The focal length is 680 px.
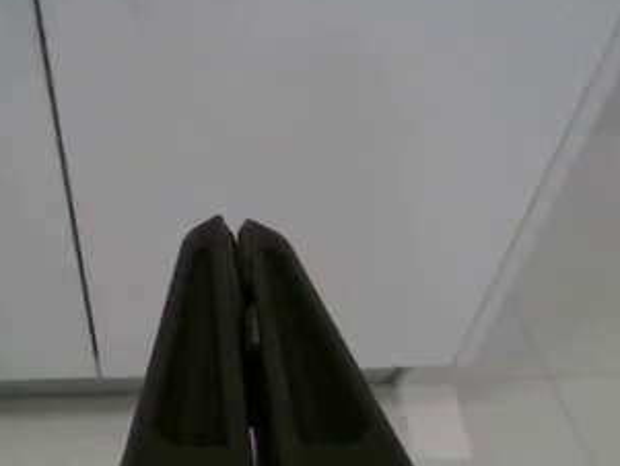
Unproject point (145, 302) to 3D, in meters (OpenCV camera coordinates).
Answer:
(-0.163, 0.068, 0.638)

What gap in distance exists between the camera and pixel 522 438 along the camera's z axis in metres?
0.809

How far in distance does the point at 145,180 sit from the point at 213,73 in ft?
0.365

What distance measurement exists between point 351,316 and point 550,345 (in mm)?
342

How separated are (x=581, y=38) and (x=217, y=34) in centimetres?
24.8

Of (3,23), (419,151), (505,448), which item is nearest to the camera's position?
(3,23)

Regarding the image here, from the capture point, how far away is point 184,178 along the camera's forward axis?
0.529 meters

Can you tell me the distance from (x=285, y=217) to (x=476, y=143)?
16.3cm

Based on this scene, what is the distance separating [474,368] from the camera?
2.847ft

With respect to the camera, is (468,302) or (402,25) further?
(468,302)

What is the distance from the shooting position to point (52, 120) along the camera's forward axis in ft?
1.527

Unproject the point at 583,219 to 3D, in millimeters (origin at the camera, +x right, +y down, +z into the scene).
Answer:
(403, -18, 1094)

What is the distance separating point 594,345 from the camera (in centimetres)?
92.4

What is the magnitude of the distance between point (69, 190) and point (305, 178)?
193mm

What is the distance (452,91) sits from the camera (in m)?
0.517

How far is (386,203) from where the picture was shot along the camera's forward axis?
59.2cm

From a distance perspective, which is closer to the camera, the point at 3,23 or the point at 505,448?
the point at 3,23

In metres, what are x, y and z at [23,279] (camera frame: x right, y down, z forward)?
(-0.266, 0.043, 0.584)

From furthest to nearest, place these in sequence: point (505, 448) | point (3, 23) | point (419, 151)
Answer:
point (505, 448), point (419, 151), point (3, 23)

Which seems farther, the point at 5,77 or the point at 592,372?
the point at 592,372

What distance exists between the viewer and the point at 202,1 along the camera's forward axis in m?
0.422

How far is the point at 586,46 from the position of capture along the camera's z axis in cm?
49.9

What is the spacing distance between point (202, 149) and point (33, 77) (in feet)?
0.447
